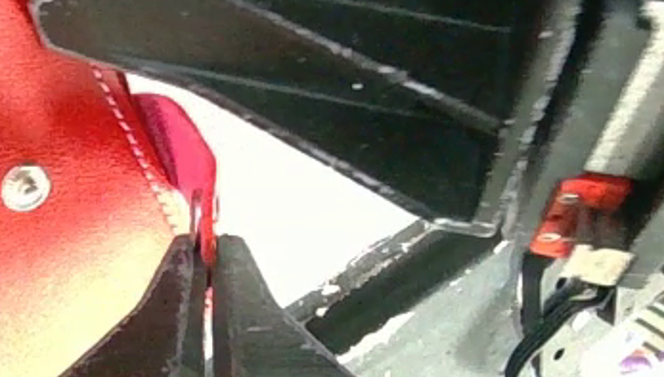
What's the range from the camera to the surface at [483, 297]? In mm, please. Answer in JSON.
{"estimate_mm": 302}
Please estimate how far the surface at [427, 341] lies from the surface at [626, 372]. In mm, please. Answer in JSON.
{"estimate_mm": 154}
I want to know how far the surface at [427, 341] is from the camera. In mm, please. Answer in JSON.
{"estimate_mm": 293}
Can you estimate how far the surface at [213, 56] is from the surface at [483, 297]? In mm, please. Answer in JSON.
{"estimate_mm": 195}
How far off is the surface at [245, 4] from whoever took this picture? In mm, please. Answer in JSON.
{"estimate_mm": 114}
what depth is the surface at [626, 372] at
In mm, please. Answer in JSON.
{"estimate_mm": 404}
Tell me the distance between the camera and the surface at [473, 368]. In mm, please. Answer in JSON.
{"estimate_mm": 318}
